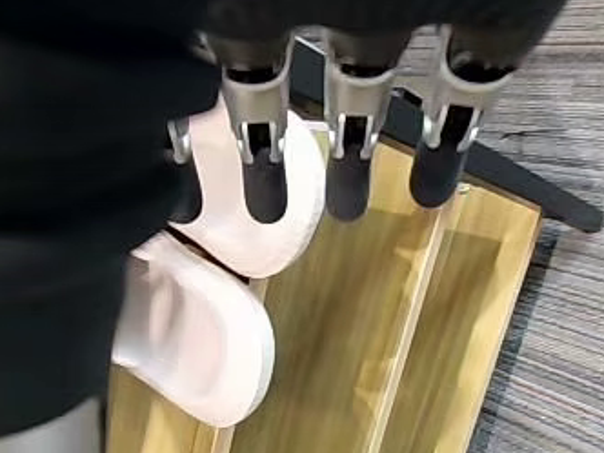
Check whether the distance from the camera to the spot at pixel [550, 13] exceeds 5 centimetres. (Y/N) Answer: Y.
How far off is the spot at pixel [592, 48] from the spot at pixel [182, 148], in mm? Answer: 671 millimetres.
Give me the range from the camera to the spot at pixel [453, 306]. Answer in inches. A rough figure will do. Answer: 24 inches.
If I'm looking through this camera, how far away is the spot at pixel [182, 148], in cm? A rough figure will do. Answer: 12 centimetres.
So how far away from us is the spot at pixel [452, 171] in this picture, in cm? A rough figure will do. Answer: 17 centimetres.
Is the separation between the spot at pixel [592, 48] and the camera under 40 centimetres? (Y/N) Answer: N.
